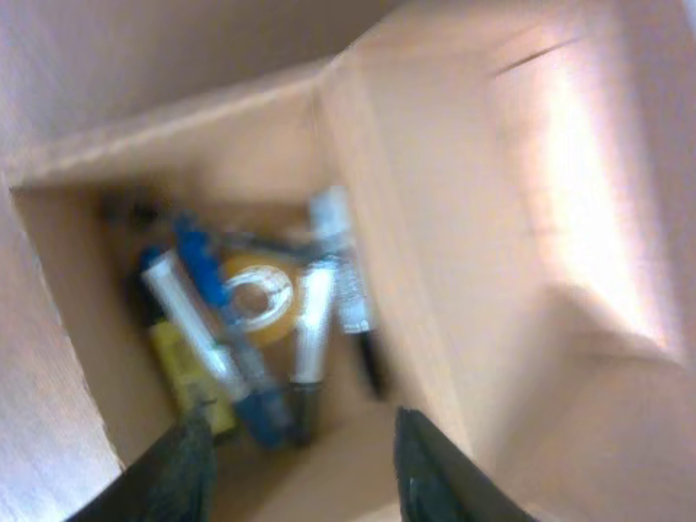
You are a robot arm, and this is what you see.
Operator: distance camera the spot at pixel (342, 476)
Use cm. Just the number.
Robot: 24.7
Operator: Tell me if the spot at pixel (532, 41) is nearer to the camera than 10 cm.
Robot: no
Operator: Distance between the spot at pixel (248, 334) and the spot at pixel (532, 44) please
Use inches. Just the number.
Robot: 8.8
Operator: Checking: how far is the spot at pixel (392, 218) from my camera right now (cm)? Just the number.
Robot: 19.8
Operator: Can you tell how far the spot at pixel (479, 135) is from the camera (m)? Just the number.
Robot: 0.246
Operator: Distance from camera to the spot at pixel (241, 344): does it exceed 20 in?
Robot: no
